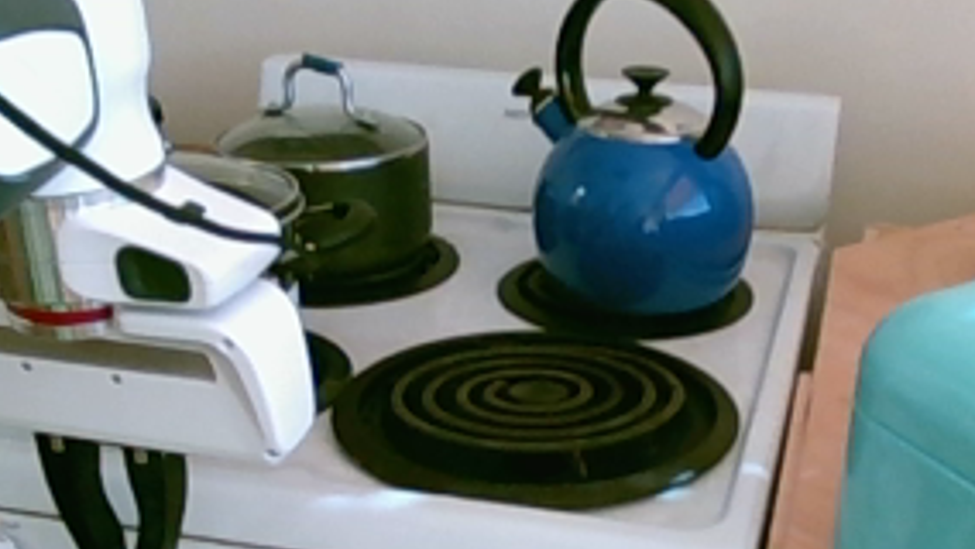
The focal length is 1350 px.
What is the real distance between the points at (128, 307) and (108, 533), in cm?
14.9
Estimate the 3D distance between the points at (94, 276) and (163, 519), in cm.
13.5
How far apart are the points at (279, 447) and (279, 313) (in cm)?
5.8
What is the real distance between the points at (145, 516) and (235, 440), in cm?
7.7
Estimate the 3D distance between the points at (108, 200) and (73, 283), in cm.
3.6
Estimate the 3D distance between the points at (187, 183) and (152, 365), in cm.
8.0
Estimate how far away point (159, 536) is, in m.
0.636
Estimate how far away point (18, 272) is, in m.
0.541
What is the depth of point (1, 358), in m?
0.599
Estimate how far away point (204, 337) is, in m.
0.563
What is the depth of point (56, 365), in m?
0.593
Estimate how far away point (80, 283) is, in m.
0.541
